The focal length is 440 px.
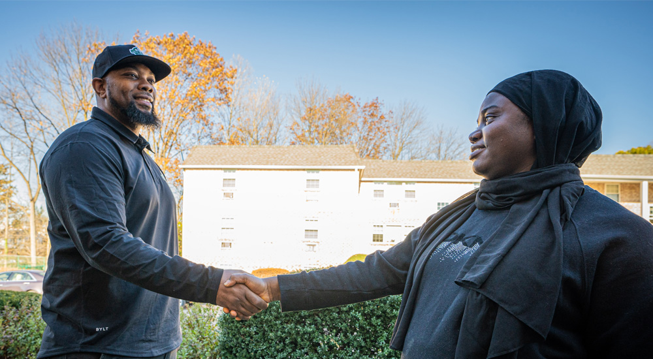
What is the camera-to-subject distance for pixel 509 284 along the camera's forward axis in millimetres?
1435

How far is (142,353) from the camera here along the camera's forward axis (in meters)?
2.27

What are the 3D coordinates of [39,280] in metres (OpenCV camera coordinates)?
(-12.77, 4.52, 19.42)

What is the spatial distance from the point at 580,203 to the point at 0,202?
4426 cm

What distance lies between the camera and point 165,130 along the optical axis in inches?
933

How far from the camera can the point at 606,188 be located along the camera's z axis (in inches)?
1061

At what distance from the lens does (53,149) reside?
7.41 feet

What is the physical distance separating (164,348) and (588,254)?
2.13 m

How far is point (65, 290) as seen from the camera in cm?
221

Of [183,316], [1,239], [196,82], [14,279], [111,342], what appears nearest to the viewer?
[111,342]

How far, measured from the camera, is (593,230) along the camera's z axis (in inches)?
57.3

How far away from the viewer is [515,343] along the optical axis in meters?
1.38

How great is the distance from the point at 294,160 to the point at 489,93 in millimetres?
25380

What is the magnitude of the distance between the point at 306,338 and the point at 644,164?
30.6 meters

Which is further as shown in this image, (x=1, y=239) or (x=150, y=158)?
(x=1, y=239)

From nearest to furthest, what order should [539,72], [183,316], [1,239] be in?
[539,72]
[183,316]
[1,239]

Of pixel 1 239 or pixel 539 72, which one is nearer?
pixel 539 72

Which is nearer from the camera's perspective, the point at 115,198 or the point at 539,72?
the point at 539,72

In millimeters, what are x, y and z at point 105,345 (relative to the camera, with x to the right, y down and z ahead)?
(-1099, 826, 2170)

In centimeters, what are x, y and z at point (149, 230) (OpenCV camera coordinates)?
(-101, 29, 249)

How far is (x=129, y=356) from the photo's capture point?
2.21 metres

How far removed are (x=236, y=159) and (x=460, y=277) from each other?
26298 millimetres

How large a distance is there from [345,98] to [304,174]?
405 inches
